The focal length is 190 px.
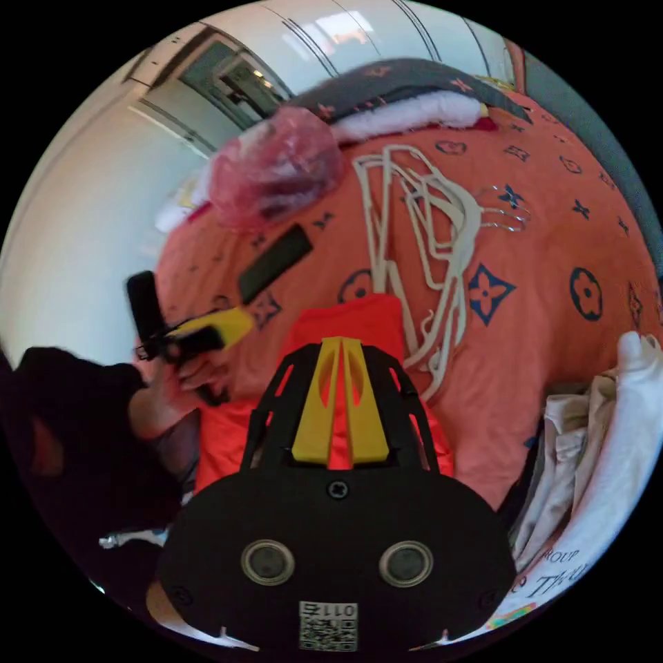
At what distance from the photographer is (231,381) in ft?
1.027

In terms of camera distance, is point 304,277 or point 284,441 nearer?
point 284,441

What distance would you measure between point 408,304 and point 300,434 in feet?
0.623

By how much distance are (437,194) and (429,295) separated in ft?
0.539

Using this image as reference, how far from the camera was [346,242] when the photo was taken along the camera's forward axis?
0.264 m

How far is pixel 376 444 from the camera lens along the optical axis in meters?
0.061

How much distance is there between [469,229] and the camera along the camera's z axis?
0.581 ft

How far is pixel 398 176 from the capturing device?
243 millimetres

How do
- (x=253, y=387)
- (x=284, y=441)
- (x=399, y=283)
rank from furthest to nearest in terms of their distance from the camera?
(x=253, y=387), (x=399, y=283), (x=284, y=441)

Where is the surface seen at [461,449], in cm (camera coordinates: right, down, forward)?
(13.2, 11.4, 15.4)

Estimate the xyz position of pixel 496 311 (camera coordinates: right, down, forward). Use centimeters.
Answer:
(17.2, -2.8, 16.0)

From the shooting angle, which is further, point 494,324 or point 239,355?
point 239,355

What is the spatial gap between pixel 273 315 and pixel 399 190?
11.14 inches

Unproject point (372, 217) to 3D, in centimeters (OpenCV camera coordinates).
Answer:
(5.8, -17.9, 25.2)

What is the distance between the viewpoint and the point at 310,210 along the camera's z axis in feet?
1.036

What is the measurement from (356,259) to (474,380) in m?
0.206

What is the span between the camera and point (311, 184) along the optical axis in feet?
0.938

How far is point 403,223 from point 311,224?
162 millimetres

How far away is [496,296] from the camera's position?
16.1cm

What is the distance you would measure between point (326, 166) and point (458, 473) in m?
0.489

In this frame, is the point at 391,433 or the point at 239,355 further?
the point at 239,355

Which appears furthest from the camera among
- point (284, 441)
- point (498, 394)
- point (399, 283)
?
point (399, 283)

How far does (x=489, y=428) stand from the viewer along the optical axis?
5.68 inches
